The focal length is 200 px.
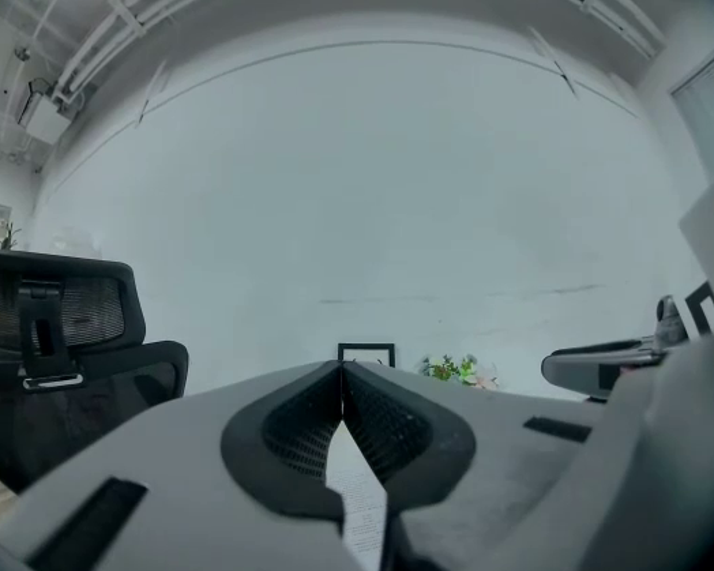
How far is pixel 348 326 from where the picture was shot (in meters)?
0.569

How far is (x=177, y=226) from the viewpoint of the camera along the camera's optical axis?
613 millimetres

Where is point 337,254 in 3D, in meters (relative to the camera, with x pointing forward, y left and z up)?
(0.573, 0.056, 0.088)

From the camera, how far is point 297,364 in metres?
0.574

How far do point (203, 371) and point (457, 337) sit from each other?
2.714 feet

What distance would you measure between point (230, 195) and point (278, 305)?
1.393 feet

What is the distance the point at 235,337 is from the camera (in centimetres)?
59.1

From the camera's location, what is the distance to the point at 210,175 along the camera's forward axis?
1.981ft

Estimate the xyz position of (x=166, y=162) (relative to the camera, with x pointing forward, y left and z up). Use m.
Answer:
(0.623, 0.876, 0.549)

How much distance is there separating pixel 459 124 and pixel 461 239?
0.417m

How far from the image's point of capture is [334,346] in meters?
0.569

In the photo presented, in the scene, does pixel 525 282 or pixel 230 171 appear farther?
pixel 230 171

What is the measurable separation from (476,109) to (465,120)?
8.8 cm

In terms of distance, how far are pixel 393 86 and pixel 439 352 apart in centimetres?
92.2

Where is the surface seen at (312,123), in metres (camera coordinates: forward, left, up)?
(0.579, 0.148, 0.564)

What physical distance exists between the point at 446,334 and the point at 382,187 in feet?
1.507

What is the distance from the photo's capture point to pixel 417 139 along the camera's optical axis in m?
0.558

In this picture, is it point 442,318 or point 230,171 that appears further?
point 230,171

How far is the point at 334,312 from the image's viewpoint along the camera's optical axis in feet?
1.876

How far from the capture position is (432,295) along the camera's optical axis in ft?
1.826
